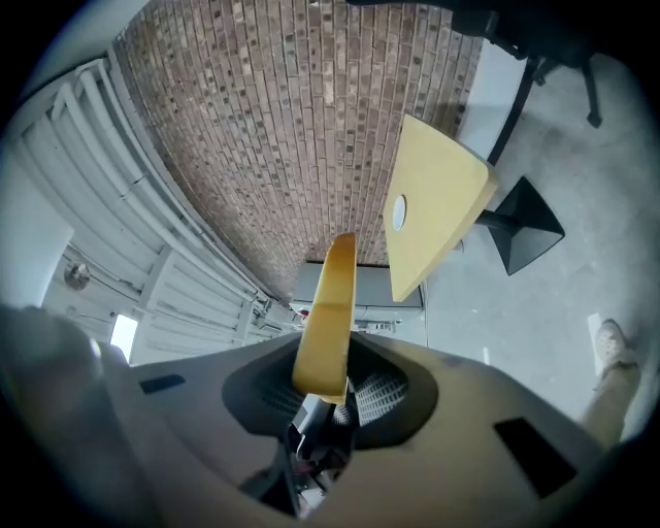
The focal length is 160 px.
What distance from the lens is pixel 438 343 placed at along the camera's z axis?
4.179 ft

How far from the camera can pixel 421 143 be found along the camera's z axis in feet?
1.37

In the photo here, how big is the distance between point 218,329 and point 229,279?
1.05m

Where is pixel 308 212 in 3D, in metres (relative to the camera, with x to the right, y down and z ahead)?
(-0.199, -0.428, 1.364)

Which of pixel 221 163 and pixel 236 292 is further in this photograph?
pixel 236 292

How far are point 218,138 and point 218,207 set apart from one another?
2.497 ft

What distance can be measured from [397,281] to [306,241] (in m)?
1.25

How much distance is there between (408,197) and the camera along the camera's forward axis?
56.4cm

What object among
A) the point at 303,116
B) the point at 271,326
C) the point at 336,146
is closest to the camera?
the point at 303,116

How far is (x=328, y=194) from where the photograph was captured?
46.11 inches

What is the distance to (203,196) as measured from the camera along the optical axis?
4.011 feet

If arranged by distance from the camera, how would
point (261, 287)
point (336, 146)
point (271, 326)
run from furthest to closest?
point (271, 326), point (261, 287), point (336, 146)

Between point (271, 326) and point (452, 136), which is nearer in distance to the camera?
point (452, 136)

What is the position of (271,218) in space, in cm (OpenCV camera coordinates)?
(-58.2, -41.6, 145.1)

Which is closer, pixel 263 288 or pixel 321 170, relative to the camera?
pixel 321 170

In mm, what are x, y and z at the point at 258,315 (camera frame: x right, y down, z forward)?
(-1811, 1367, 3570)

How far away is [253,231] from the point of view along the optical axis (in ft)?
5.44

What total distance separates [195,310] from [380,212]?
8.834 feet

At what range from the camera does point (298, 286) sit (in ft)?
6.11

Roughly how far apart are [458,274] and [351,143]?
52.02 inches

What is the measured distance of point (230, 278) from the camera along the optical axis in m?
2.11

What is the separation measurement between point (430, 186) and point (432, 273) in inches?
56.68

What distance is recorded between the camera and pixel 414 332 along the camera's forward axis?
70.62 inches
